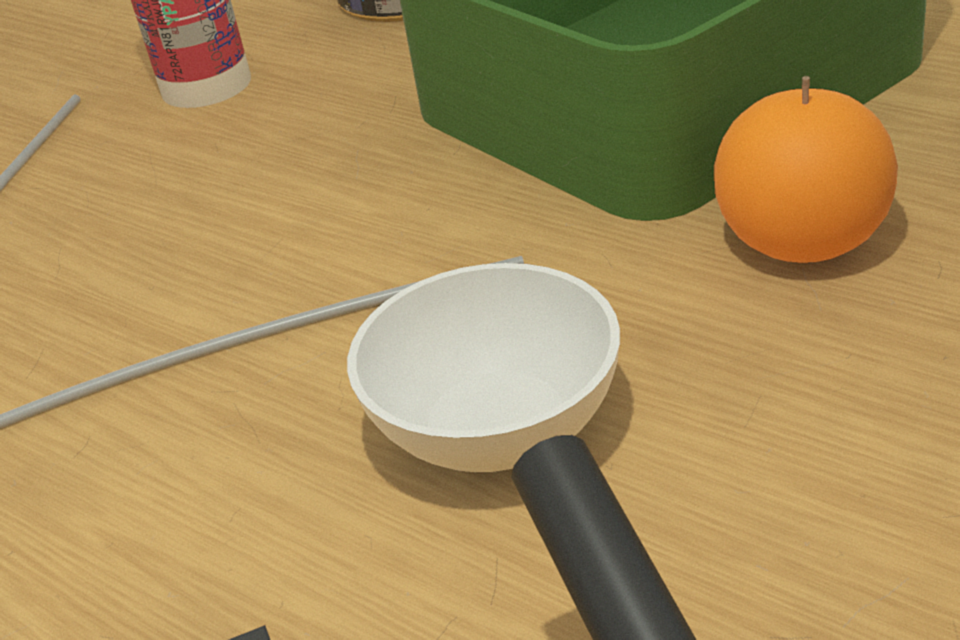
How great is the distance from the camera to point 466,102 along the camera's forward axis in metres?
0.591

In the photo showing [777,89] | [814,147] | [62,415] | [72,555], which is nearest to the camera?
[72,555]

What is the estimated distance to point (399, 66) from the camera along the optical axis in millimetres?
687

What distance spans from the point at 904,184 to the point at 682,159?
0.095 m

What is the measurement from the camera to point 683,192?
0.529m

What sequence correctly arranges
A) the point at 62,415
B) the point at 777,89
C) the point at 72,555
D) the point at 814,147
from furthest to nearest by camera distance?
the point at 777,89, the point at 62,415, the point at 814,147, the point at 72,555

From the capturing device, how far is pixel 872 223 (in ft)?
1.546

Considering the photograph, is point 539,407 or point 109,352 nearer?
point 539,407

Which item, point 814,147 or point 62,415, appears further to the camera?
point 62,415

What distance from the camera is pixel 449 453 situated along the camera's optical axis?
39.8cm

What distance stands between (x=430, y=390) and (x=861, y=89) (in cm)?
26.3

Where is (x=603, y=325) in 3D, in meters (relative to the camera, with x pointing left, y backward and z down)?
(-0.042, -0.433, 0.002)

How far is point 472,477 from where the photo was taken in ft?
1.406

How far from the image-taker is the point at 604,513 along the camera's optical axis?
0.311 meters

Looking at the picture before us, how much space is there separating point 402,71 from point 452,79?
0.097 metres

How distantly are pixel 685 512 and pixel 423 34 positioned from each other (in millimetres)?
286

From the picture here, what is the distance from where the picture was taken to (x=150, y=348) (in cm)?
51.3

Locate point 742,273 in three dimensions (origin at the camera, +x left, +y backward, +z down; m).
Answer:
(-0.103, -0.498, -0.018)

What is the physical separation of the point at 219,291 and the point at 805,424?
25.1 centimetres

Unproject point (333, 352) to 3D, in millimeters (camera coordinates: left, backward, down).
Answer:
(57, -494, 13)

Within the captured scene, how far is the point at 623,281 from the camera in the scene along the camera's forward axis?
50.4cm

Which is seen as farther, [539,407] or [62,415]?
[62,415]

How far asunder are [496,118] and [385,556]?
243 millimetres
